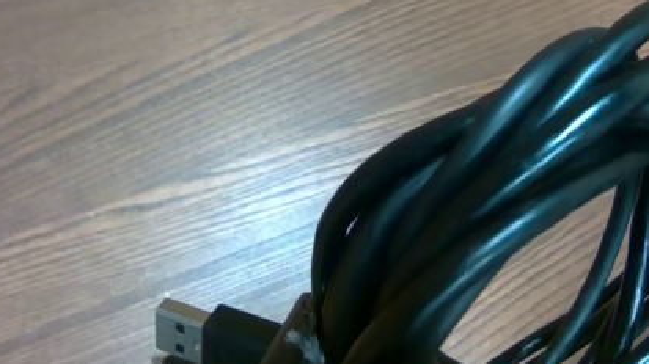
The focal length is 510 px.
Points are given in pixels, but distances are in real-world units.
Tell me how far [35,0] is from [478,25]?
0.42 m

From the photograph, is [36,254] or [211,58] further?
[211,58]

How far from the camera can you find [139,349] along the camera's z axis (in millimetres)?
401

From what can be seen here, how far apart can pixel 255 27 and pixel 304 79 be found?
2.73 inches

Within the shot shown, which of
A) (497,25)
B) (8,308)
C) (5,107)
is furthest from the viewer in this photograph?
(497,25)

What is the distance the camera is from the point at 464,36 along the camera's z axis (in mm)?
505

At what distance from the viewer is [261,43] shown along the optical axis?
0.48 metres

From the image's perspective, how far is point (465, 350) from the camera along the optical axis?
0.43 meters

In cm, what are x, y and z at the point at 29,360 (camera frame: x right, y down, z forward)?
(-21.1, 12.7, 39.1)

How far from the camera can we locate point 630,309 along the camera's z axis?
103mm

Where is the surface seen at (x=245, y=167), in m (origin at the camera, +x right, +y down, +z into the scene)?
(-0.066, -0.014, 0.445)

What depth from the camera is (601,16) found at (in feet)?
1.75

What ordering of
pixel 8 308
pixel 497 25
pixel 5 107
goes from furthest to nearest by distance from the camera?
pixel 497 25 > pixel 5 107 > pixel 8 308

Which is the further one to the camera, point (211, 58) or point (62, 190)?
point (211, 58)

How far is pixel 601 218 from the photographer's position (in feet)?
1.54

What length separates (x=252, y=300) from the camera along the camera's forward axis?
0.42 m

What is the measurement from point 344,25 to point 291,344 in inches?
17.88

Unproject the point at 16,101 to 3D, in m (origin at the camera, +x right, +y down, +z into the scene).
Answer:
(-0.255, -0.068, 0.438)

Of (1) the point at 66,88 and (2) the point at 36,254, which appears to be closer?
(2) the point at 36,254

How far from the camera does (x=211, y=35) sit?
0.47 meters

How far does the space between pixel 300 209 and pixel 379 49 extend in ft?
0.58

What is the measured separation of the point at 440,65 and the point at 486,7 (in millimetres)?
93

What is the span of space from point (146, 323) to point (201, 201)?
0.332 feet
